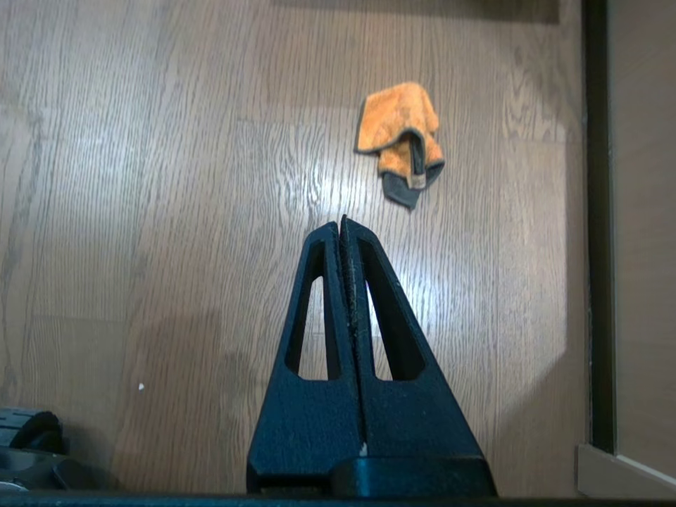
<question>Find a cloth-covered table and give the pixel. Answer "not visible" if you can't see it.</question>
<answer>not visible</answer>
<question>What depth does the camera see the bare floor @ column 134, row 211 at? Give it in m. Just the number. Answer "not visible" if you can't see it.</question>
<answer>0.614</answer>
